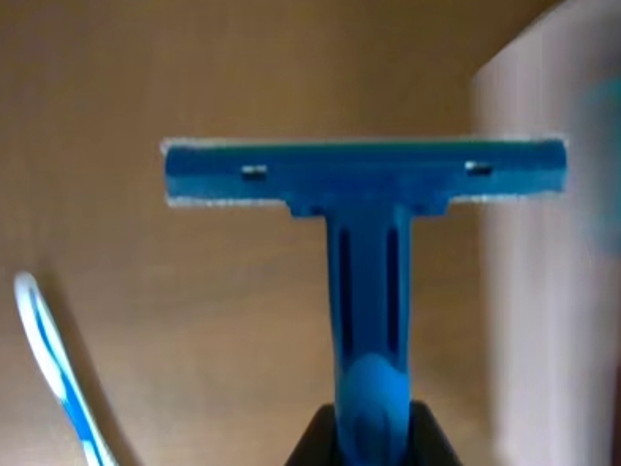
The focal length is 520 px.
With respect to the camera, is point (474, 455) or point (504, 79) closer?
point (504, 79)

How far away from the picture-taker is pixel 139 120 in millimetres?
237

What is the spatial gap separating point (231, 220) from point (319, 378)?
0.085 meters

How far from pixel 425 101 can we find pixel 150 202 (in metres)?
0.131

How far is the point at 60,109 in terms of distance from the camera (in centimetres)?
23.9

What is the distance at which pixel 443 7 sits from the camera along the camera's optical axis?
8.63 inches

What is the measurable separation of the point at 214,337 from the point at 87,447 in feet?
0.257

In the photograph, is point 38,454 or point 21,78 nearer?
point 21,78

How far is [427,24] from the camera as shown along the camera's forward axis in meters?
0.221

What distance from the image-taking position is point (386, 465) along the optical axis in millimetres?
76

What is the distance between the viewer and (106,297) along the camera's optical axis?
24.8 cm

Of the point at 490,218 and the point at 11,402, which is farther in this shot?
the point at 11,402

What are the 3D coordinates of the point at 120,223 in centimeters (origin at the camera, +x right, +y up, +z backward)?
(-8.4, 0.4, -24.3)

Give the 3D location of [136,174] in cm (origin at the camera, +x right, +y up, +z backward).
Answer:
(-7.6, 2.6, -24.0)

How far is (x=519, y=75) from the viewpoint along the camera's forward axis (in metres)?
0.204

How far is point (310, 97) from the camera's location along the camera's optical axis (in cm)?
22.9

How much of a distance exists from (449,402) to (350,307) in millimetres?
193

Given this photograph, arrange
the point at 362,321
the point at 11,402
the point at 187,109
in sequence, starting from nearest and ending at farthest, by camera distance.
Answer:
the point at 362,321, the point at 187,109, the point at 11,402

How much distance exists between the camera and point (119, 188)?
0.242 meters

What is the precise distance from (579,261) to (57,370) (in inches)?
9.81

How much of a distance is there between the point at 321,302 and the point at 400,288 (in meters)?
0.170

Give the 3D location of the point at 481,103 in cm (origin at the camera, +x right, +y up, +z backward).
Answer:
(7.6, 5.8, -22.2)

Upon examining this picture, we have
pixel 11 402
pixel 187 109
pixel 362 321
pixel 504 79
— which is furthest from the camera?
pixel 11 402
